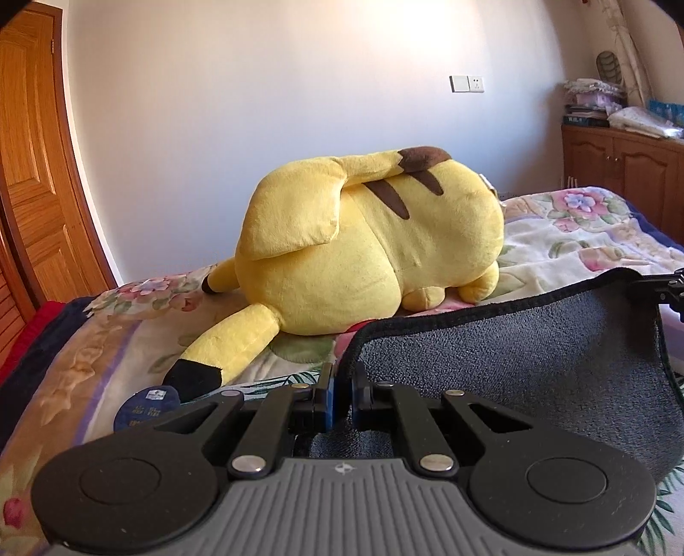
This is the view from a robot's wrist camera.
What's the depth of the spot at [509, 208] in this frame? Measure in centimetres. 68.0 centimetres
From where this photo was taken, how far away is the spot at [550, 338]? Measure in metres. 0.172 metres
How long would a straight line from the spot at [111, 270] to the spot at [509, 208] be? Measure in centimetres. 176.5 centimetres
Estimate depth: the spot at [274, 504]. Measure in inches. 1.9 inches
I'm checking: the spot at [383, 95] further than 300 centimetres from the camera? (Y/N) N
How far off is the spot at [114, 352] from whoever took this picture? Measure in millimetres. 410 millimetres
